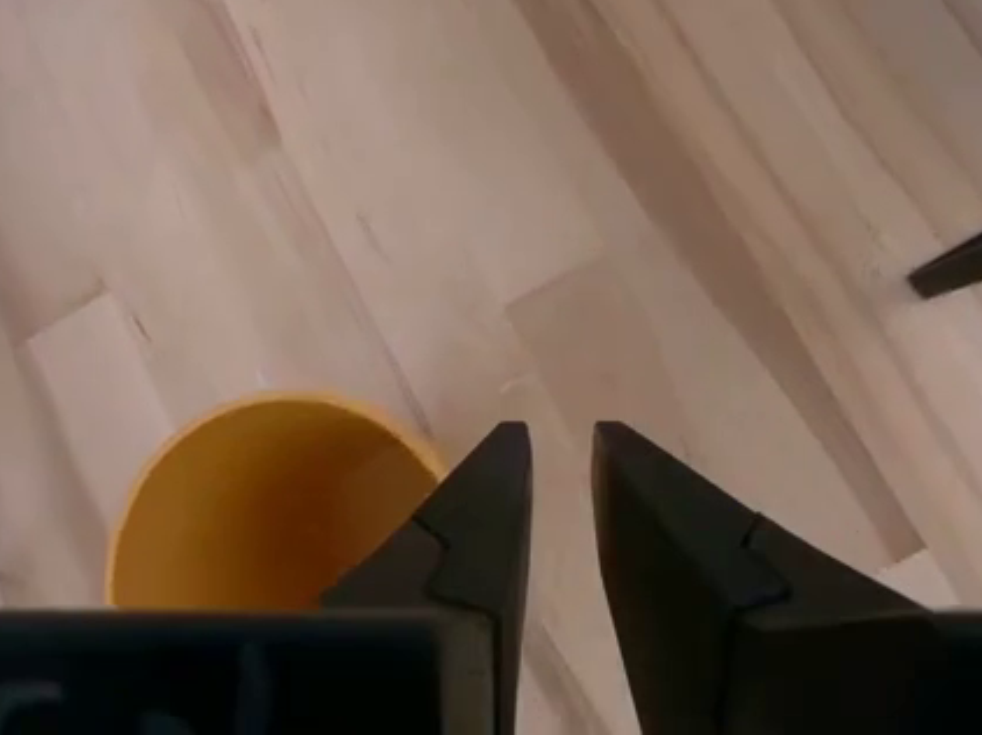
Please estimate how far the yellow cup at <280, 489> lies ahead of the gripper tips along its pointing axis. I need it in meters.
0.113 m
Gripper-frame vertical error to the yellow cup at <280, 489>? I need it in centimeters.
down 8.0 cm
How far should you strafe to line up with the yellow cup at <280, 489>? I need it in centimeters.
left 8.1 cm
